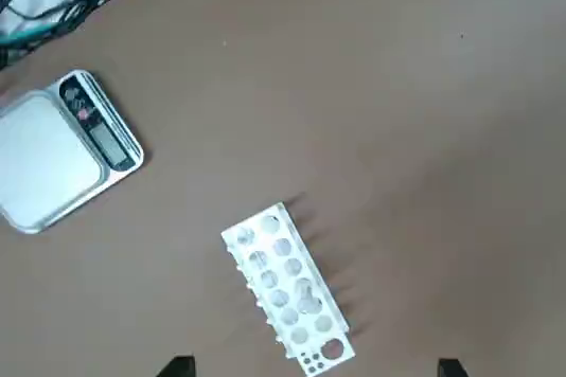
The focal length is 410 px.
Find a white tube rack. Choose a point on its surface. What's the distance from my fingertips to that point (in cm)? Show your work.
Where the fingertips would meet: pixel (319, 364), depth ≈ 15.6 cm
White tube rack: pixel (287, 290), depth ≈ 52.1 cm
Forward = object depth − fingertip depth = 52.1 − 15.6 = 36.5 cm
Right of the fingertips ≈ -5.9 cm
Down from the fingertips ≈ 2.5 cm
Distance = √(forward² + right² + down²) = √(36.5² + (-5.9)² + 2.5²) = 37.1 cm
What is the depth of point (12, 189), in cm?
55.8
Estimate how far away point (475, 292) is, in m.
0.642
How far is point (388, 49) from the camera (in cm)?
58.7
